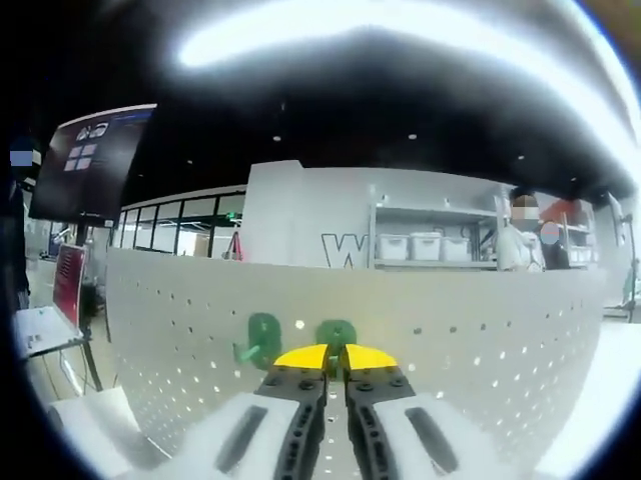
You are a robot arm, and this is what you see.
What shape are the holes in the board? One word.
Round
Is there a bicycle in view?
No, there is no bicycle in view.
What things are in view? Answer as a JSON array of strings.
["pegboard", "green hooks", "gripper with yellow tips", "screen", "shelf", "white bins", "ceiling light", "person", "red sign"]
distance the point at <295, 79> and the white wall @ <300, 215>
176 cm
